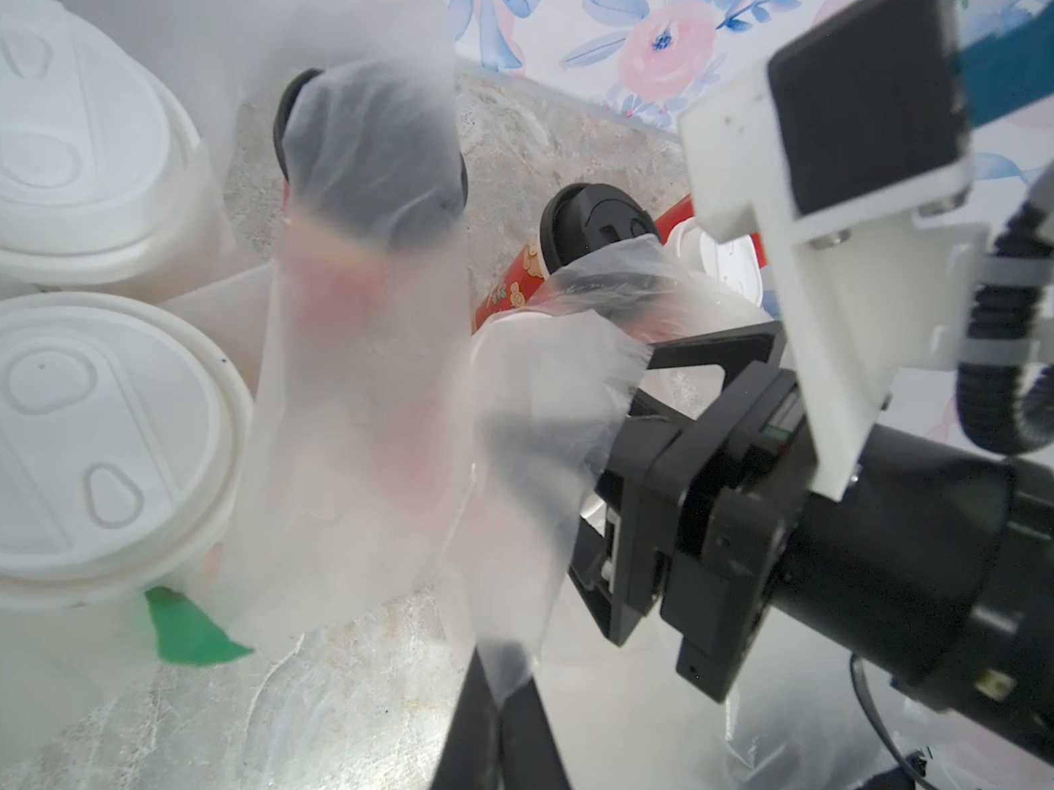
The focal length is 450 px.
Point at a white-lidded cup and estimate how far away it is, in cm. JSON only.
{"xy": [63, 414], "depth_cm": 12.3}
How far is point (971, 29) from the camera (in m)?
0.069
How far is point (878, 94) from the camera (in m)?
0.075
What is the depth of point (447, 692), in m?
0.326
